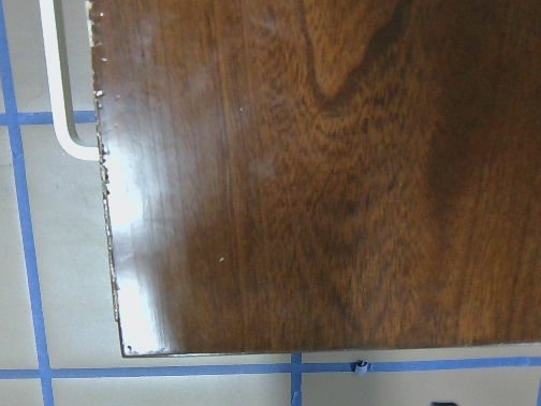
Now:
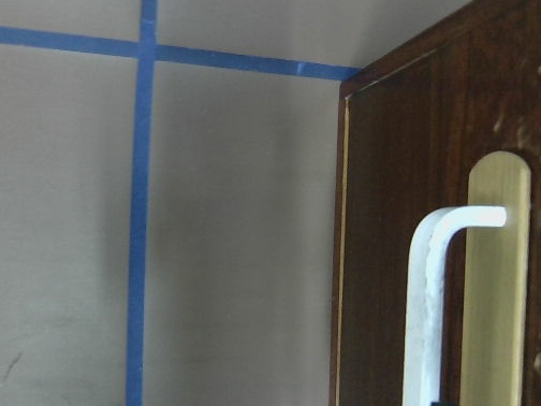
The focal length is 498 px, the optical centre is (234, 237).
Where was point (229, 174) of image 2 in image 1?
out of view
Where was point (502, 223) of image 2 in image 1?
out of view
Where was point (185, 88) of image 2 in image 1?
out of view
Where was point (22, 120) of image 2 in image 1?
out of view
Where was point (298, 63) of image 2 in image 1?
out of view
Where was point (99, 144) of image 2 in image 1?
out of view
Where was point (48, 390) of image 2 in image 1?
out of view
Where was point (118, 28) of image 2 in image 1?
out of view
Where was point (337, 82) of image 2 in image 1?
out of view
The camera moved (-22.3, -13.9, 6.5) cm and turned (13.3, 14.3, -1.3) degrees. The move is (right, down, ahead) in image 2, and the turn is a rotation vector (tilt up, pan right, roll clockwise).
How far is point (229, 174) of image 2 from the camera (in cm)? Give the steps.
Match in image 1: out of view, so can't triangulate
Depth by eye: about 31.9 cm
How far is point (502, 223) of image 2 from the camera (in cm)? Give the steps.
Match in image 1: out of view, so can't triangulate
Depth by eye: about 18.0 cm
